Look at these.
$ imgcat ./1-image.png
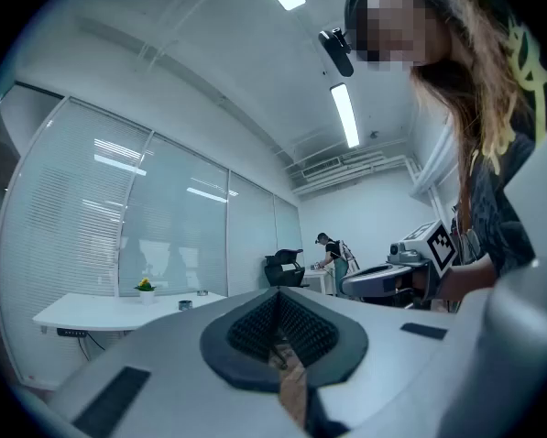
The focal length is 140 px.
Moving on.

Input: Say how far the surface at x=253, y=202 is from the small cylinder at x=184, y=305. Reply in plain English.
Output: Roughly 1.77 m.
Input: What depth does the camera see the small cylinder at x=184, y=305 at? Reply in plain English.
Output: Estimated at 0.69 m.
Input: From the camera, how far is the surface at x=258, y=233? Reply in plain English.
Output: 2.16 m.
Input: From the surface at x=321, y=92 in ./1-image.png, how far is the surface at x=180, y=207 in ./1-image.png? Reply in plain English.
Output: It comes to 2.71 m.
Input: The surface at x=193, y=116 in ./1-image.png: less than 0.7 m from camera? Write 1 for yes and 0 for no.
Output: 0
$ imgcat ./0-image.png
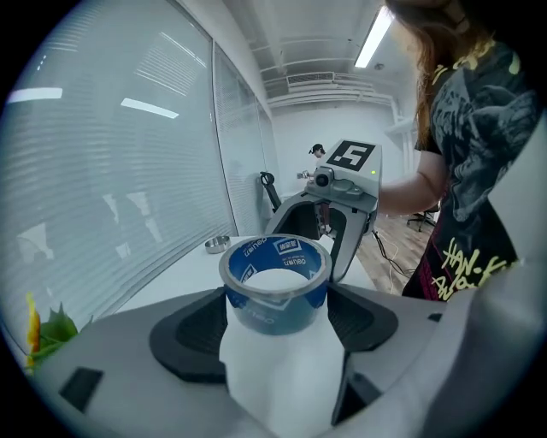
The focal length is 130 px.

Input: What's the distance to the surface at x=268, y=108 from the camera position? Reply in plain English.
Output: It's roughly 2.36 m from the lens.
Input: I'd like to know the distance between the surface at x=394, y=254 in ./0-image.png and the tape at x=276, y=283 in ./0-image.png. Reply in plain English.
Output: About 1.93 m, straight-line.
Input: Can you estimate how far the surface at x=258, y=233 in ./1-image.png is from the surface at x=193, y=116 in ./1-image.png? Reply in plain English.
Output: Close to 2.01 m.
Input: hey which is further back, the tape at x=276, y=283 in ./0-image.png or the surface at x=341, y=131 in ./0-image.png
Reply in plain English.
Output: The surface at x=341, y=131 in ./0-image.png, by depth.
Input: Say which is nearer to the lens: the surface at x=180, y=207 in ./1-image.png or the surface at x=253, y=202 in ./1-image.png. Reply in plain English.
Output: It's the surface at x=180, y=207 in ./1-image.png.
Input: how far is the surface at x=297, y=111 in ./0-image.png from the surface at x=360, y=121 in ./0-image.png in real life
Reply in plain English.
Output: Approximately 1.58 m.
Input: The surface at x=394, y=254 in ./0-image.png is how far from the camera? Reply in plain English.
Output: It's about 1.34 m away.
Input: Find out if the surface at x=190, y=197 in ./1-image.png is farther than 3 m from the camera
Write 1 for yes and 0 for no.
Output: 0
